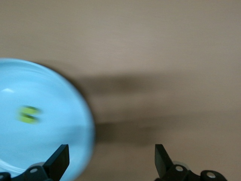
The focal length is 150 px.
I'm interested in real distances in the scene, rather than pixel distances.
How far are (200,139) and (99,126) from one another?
161mm

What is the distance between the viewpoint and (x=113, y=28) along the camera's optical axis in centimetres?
19.8

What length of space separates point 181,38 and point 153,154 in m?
0.18

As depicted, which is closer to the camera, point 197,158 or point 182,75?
point 182,75

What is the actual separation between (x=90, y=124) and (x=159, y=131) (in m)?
0.11

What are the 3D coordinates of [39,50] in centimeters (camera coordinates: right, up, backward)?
(-11.5, 5.8, -20.2)

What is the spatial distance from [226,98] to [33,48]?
0.29 metres

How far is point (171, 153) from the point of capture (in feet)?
0.78

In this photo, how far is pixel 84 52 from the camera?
8.02 inches

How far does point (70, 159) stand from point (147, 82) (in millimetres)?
168

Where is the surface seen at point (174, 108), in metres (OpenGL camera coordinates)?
(0.080, -0.025, -0.222)

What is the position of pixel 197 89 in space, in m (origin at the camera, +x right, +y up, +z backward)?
(0.112, 0.003, -0.216)

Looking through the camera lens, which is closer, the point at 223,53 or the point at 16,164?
the point at 223,53

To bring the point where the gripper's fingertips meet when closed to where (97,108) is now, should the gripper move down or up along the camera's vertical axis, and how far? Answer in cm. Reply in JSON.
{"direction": "up", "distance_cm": 3.8}

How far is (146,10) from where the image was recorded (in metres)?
0.19

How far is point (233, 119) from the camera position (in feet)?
0.74

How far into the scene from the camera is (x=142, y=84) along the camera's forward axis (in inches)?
8.42

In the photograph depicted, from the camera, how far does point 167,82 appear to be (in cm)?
21.4

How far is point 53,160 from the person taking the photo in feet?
0.39

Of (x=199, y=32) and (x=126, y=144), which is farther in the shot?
(x=126, y=144)

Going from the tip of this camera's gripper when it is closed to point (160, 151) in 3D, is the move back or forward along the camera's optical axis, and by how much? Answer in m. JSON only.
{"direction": "back", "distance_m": 0.032}

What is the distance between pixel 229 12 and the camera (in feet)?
0.64

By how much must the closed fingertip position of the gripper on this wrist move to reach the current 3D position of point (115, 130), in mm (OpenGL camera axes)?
(1, 2, -63)

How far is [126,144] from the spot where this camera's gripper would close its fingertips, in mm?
73

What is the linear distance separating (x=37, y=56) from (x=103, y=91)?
106 millimetres
